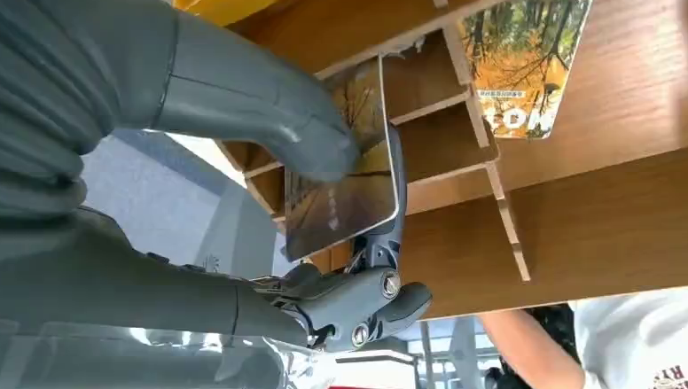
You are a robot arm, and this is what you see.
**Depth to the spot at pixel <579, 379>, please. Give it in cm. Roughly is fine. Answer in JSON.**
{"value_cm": 66}

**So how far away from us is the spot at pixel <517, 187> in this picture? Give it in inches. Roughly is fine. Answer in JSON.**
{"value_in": 9}

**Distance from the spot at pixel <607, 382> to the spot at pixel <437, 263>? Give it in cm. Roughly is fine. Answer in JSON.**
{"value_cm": 75}

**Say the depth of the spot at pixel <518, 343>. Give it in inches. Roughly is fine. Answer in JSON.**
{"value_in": 24}

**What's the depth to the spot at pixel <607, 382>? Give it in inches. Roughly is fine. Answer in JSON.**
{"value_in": 28}

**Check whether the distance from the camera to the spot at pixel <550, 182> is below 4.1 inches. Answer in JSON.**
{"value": false}

